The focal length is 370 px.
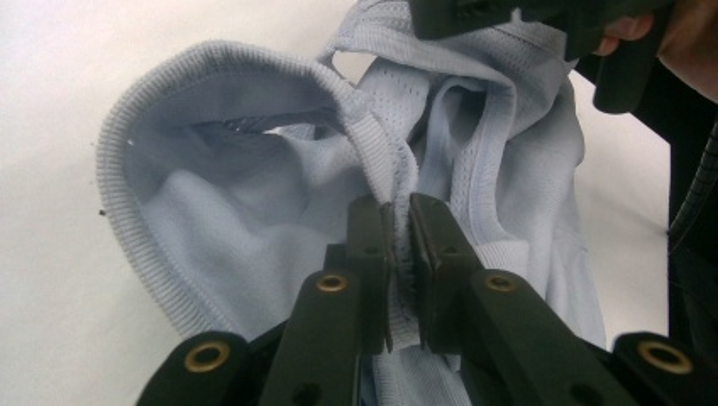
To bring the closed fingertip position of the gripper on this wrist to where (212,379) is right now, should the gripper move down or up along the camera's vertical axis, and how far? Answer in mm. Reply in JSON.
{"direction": "down", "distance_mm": 18}

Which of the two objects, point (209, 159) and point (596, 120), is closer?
point (209, 159)

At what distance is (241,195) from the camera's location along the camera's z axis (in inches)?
5.80

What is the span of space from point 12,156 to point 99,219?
0.142ft

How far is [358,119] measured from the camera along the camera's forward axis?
0.111 m

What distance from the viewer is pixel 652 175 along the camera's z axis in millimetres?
352

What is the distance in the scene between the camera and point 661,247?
0.973 feet

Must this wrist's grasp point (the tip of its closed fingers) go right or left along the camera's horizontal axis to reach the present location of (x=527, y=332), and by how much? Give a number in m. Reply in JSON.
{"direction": "right", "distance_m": 0.017}

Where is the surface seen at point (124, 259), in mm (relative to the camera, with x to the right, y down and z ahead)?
(-93, 22, 145)

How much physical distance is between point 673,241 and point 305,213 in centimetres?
32.6

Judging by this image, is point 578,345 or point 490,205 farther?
point 490,205

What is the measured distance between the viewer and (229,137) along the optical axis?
0.135 metres

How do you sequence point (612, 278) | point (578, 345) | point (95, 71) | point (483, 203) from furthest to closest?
1. point (612, 278)
2. point (95, 71)
3. point (483, 203)
4. point (578, 345)

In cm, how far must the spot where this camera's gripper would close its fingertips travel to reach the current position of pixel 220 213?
6.1

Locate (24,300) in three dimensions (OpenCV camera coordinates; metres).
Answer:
(-0.116, 0.034, 0.127)

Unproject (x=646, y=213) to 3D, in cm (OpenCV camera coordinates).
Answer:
(24.7, 0.9, 31.3)

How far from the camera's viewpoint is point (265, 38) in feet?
0.810

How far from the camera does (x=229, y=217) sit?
13.4 cm

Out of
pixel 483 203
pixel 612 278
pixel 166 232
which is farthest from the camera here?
pixel 612 278

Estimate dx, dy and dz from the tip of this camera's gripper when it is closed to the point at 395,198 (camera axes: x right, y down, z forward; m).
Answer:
(0.002, -0.009, 0.006)

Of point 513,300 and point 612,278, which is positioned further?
point 612,278

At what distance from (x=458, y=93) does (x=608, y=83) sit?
9.2 centimetres

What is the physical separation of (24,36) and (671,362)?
0.267 metres

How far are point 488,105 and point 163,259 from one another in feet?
0.508

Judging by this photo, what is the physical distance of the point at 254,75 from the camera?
10.6cm

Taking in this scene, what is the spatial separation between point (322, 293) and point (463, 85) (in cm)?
14.5

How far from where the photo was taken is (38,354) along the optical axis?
121mm
